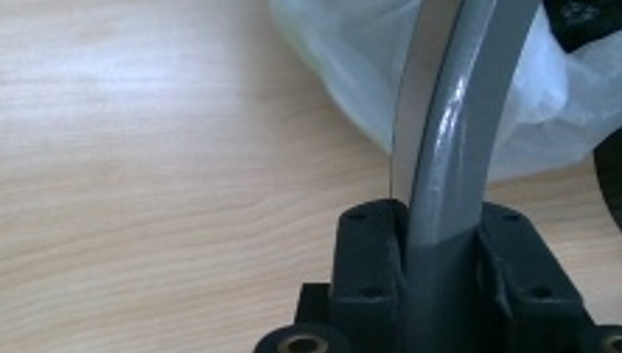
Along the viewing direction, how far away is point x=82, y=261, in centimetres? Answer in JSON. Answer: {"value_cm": 35.9}
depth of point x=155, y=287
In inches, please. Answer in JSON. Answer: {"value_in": 14.2}
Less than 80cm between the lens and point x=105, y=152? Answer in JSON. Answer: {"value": true}
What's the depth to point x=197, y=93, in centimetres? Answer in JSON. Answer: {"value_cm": 38.6}
